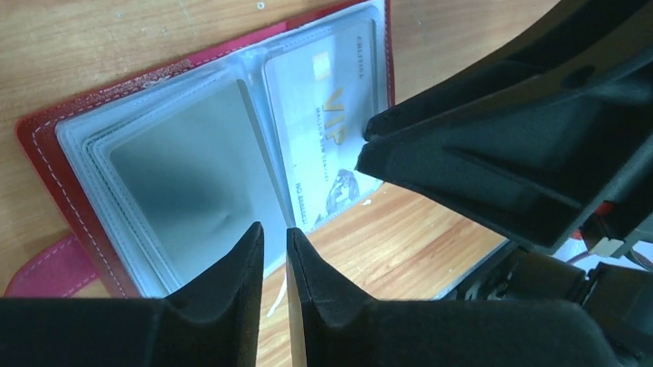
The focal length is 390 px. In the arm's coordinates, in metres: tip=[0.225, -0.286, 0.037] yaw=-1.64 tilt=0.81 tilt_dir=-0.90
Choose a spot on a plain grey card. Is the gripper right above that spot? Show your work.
Plain grey card: pixel (191, 165)
Going straight down, the gripper lands at: (246, 218)
Gap right in the image ≈ -0.025 m
Gap up in the image ≈ 0.028 m
Image right, in the arm's axes = (cos(yaw), sin(yaw)) = (cos(-1.64), sin(-1.64)) = (-0.069, -0.998)
Image up, in the arm's axes = (-sin(yaw), cos(yaw)) = (0.998, -0.069)
Move = gap right * image right + gap up * image up = -0.025 * (-0.069, -0.998) + 0.028 * (0.998, -0.069) = (0.030, 0.023) m
Goal = tip + move = (0.225, -0.286) + (0.030, 0.023) = (0.255, -0.263) m
Distance to move = sqrt(0.030^2 + 0.023^2) = 0.038 m
Lined up (within 0.02 m)? 0.038 >= 0.02, so no
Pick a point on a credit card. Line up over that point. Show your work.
Credit card: pixel (318, 75)
Going straight down, the gripper lands at: (246, 218)
Gap right in the image ≈ 0.034 m
Gap up in the image ≈ 0.056 m
Image right, in the arm's axes = (cos(yaw), sin(yaw)) = (cos(-1.64), sin(-1.64)) = (-0.069, -0.998)
Image up, in the arm's axes = (-sin(yaw), cos(yaw)) = (0.998, -0.069)
Move = gap right * image right + gap up * image up = 0.034 * (-0.069, -0.998) + 0.056 * (0.998, -0.069) = (0.054, -0.038) m
Goal = tip + move = (0.225, -0.286) + (0.054, -0.038) = (0.279, -0.324) m
Distance to move = sqrt(0.054^2 + (-0.038)^2) = 0.066 m
Lined up to begin with (within 0.02 m)? 0.066 >= 0.02, so no
